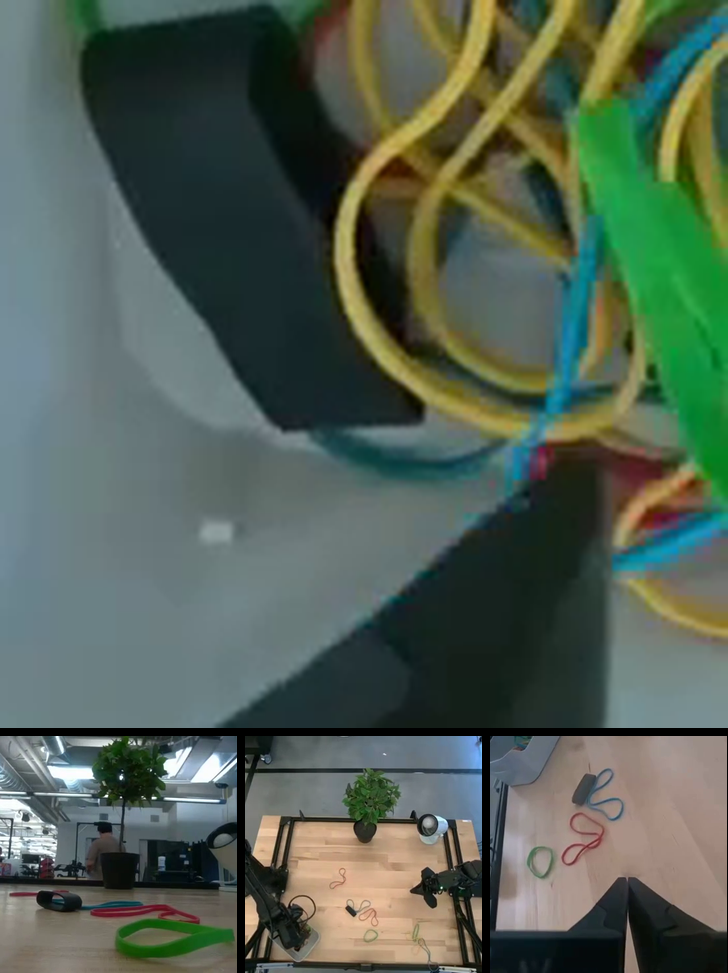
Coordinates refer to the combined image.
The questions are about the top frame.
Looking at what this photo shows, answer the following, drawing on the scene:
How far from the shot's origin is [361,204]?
6.31 inches

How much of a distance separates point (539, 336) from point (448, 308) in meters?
0.01

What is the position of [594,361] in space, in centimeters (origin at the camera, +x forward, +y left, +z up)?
(16.1, -2.8, 0.0)

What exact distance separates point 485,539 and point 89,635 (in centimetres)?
9.5

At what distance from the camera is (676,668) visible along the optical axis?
0.539 feet

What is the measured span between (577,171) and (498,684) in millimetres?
80

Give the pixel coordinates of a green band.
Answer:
[713,349]

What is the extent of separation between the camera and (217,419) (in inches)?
7.97

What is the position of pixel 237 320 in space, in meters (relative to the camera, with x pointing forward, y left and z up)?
(0.165, 0.014, 0.005)

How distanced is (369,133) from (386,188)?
1.0 centimetres

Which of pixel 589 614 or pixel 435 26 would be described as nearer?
pixel 589 614

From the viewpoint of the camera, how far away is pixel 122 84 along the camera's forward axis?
0.15m

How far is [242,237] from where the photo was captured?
0.515ft

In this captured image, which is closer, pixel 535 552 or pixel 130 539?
pixel 535 552

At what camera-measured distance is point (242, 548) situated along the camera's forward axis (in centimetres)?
19.2

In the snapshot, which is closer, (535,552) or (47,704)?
(535,552)

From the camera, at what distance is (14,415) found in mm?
162

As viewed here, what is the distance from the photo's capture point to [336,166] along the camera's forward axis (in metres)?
0.16
